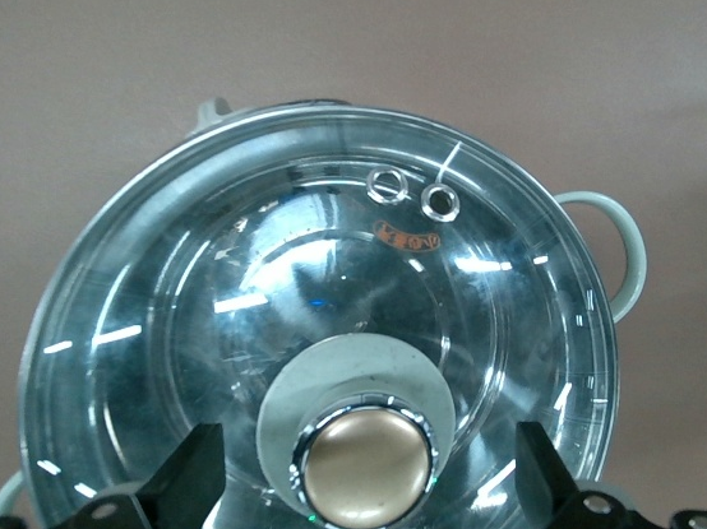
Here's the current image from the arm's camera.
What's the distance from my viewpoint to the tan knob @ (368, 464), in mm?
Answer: 155
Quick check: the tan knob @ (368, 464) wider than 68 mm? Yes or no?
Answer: no
